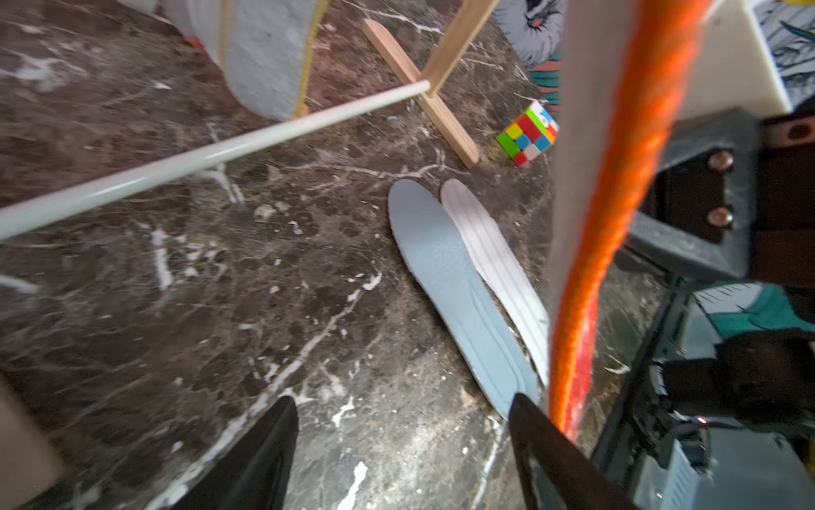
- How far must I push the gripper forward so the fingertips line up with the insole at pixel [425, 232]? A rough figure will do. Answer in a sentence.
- Along where the gripper points, the separation between its tips and the insole at pixel [425, 232] is 8 inches.
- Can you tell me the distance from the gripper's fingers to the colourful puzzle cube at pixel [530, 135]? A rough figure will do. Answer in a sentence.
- Measured at the fingertips, my distance to the colourful puzzle cube at pixel [530, 135] is 16 inches.
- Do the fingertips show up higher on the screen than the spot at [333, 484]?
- Yes.
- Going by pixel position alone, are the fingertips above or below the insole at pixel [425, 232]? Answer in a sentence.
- The fingertips appear below the insole at pixel [425, 232] in the 2D image.
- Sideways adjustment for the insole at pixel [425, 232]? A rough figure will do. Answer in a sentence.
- The side offset from the fingertips to the insole at pixel [425, 232] works out to 1 inch right.
